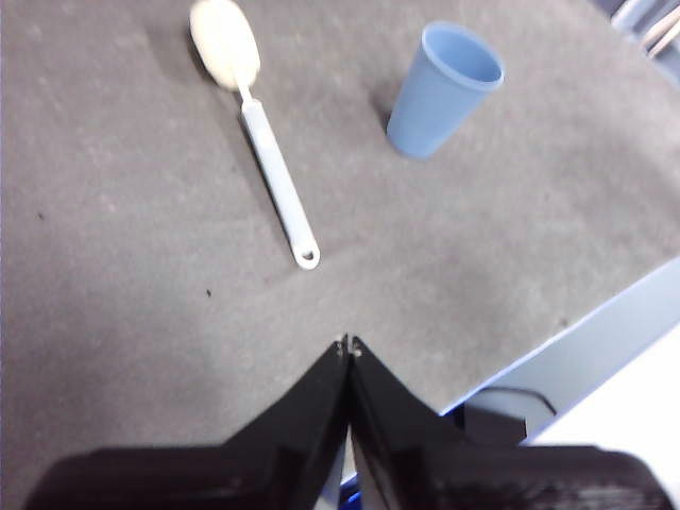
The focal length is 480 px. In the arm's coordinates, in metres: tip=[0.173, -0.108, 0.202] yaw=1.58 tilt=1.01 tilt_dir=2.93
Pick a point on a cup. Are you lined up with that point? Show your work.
Cup: at (432, 82)
Going straight down, the gripper lands at: (241, 485)
Error right in the picture ~ 0.115 m
Error up in the picture ~ 0.315 m
Picture right, in the arm's axes = (cos(yaw), sin(yaw)) = (cos(1.58), sin(1.58)) = (-0.009, 1.000)
Picture up, in the arm's axes = (-sin(yaw), cos(yaw)) = (-1.000, -0.009)
Move = error right * picture right + error up * picture up = 0.115 * (-0.009, 1.000) + 0.315 * (-1.000, -0.009) = (-0.316, 0.112) m
New position = tip + move = (0.173, -0.108) + (-0.316, 0.112) = (-0.143, 0.004) m
Distance to move = sqrt((-0.316)**2 + 0.112**2) = 0.335 m
Lined up (within 0.02 m)? 0.335 >= 0.02, so no
